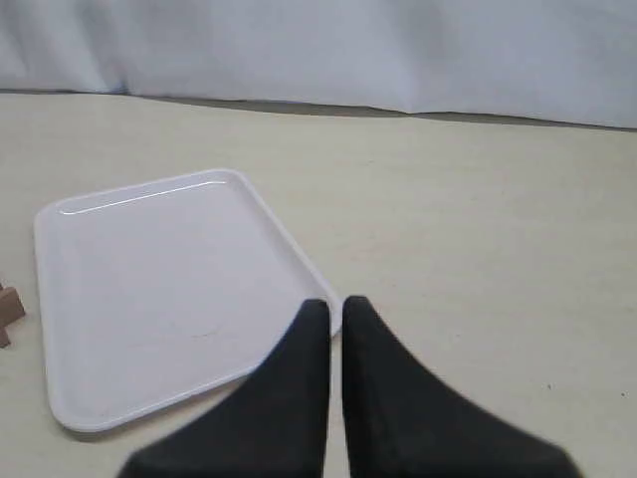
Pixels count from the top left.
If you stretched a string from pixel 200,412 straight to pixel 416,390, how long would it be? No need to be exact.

About 26 cm, straight-line.

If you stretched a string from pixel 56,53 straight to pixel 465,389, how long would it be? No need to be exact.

About 66 cm, straight-line.

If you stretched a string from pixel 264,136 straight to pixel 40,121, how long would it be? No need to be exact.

About 29 cm, straight-line.

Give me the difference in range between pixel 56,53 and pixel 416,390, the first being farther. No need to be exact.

It's 59 cm farther away.

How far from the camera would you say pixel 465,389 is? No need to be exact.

It's roughly 32 cm from the lens.

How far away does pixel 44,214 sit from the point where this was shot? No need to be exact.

45 cm.

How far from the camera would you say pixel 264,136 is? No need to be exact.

The depth is 62 cm.

